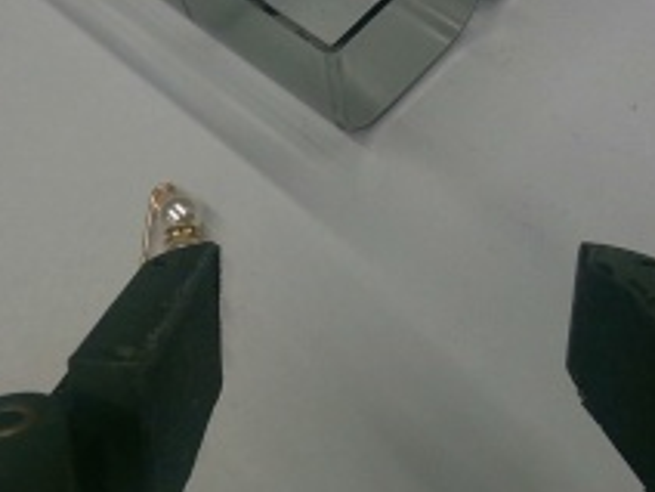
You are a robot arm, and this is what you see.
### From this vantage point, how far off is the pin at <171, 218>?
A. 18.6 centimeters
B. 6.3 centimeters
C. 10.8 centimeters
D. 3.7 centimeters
A.

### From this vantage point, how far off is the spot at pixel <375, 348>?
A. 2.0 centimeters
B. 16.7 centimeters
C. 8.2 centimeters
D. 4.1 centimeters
B.

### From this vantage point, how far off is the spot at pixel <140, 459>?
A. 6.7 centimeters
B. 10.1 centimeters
A.

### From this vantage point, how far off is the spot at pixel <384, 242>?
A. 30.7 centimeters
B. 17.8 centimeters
B.

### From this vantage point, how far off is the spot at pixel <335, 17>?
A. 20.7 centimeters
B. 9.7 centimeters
A.

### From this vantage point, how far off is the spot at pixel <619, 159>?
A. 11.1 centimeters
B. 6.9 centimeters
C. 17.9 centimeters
C.

